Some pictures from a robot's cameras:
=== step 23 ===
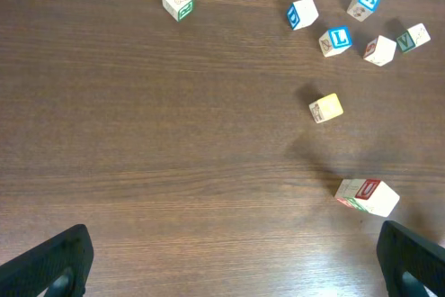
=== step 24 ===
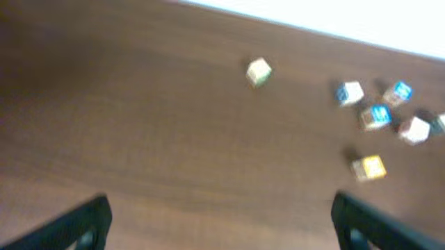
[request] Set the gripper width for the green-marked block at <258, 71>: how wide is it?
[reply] roughly 0.048 m
